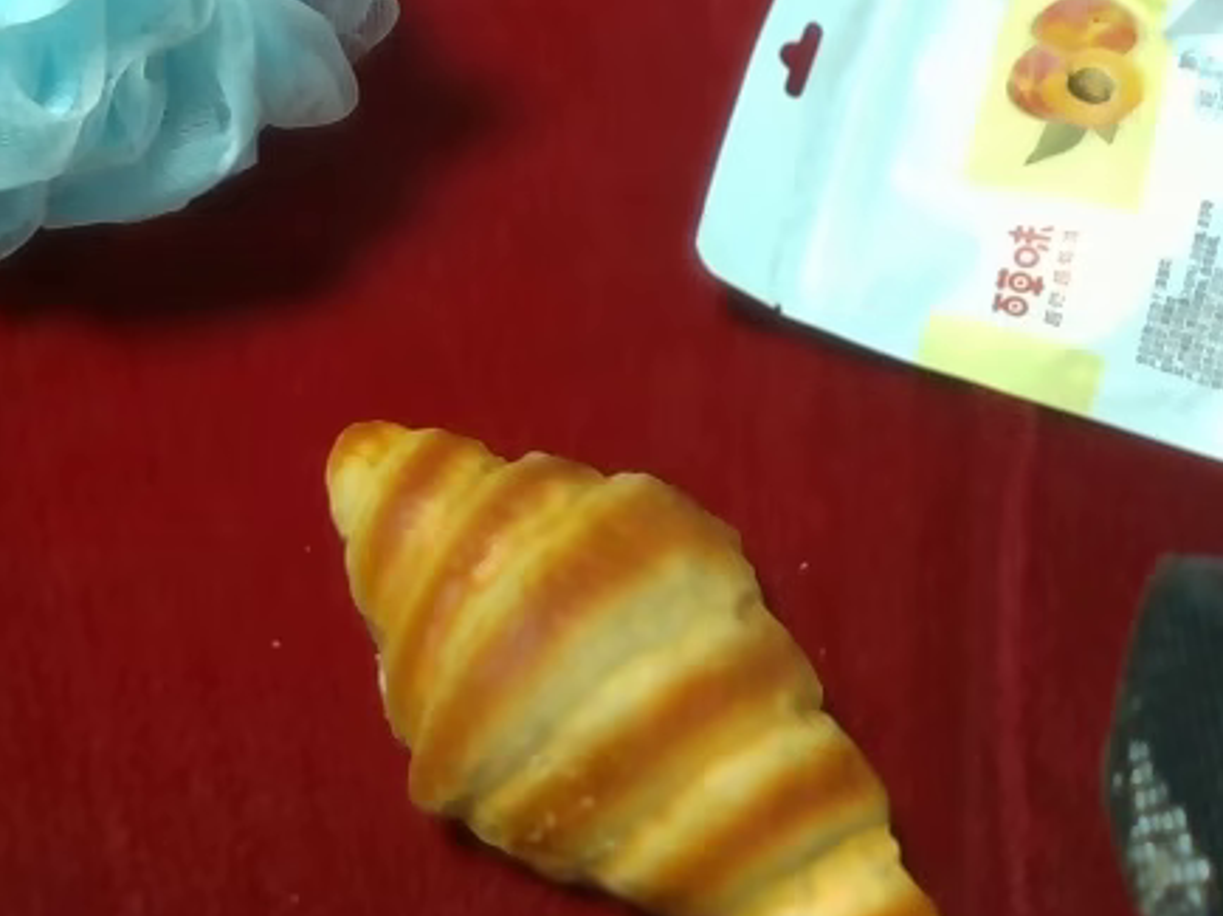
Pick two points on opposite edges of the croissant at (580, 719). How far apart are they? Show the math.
Real span ≈ 7.8 cm
Endpoints: (427, 810), (767, 610)
Span in the image = √((767 − 427)² + (810 − 610)²) = 394 px
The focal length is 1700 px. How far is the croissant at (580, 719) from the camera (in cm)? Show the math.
Depth = focal length × real span ÷ span in the image = 1700 × 7.8 ÷ 394 = 33.7 cm
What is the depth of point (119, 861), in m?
0.348
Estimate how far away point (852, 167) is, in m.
0.419
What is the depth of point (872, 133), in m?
0.423
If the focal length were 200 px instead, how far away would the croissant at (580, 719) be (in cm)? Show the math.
Depth = focal length × real span ÷ span in the image = 200 × 7.8 ÷ 394 = 4.0 cm
